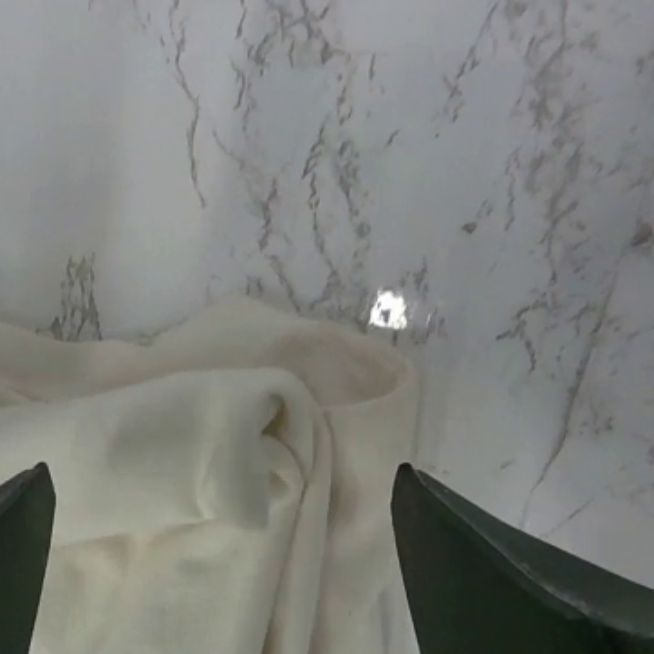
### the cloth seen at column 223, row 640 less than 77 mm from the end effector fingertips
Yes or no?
yes

